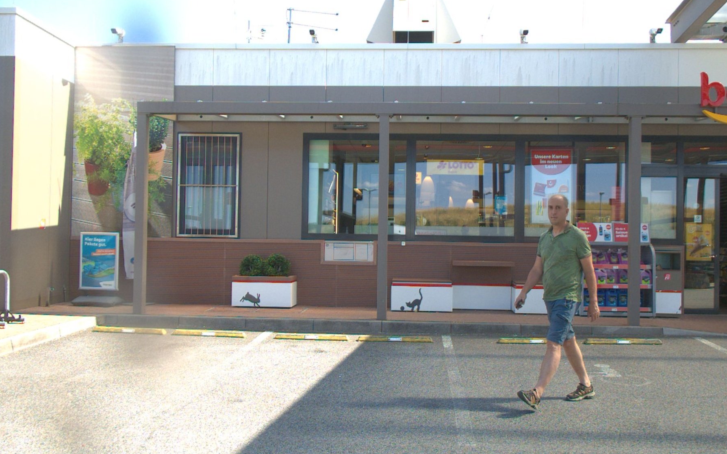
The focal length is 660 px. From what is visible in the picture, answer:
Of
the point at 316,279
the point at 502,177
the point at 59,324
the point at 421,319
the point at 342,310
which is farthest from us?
the point at 502,177

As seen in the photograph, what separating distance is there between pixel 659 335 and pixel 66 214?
32.0ft

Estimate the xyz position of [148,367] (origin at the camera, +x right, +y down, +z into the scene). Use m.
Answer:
(-2.31, 1.44, 7.11)

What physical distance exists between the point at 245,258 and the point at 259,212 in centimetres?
82

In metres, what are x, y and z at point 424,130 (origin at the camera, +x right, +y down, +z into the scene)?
(1.05, -1.59, 11.28)

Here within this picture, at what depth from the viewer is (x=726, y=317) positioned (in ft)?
34.0

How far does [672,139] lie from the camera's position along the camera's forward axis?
11.0 meters

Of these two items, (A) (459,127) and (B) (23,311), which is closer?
(B) (23,311)

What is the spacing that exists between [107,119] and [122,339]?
453cm

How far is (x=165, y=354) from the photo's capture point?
778 cm

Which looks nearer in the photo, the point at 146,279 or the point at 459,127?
the point at 146,279

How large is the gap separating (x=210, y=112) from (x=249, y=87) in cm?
179

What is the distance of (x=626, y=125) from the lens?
11035 mm

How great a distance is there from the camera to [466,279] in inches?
436

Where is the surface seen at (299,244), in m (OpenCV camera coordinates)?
(-1.10, 0.29, 11.37)

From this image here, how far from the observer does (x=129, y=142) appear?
38.1ft

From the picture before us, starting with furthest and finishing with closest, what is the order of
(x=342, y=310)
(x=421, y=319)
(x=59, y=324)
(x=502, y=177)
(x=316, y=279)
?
1. (x=502, y=177)
2. (x=316, y=279)
3. (x=342, y=310)
4. (x=421, y=319)
5. (x=59, y=324)

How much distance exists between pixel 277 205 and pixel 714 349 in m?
7.01

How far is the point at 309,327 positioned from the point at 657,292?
5502 millimetres

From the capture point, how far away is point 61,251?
11.3 metres

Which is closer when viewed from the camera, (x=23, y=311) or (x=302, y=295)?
(x=23, y=311)

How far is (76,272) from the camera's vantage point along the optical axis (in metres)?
11.6

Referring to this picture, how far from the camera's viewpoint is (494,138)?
11168 millimetres
